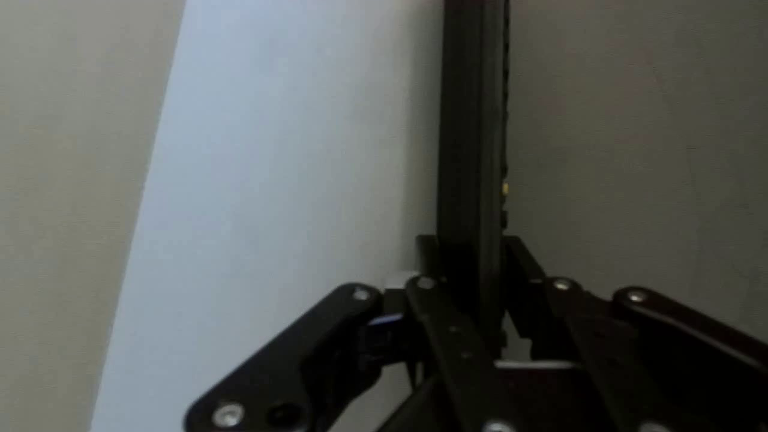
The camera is 7.7 inches above the table.
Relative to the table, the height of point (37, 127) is 0.0 inches.
